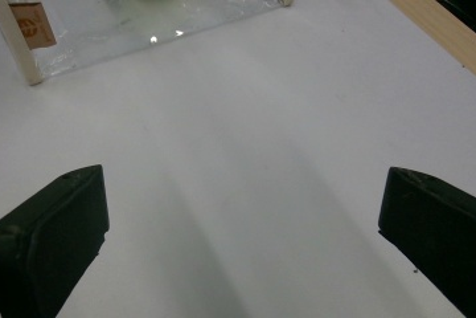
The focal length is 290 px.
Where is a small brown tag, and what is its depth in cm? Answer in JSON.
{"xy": [29, 13], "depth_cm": 17.5}
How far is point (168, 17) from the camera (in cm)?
26.1
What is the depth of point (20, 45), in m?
0.19
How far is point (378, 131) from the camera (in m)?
0.23
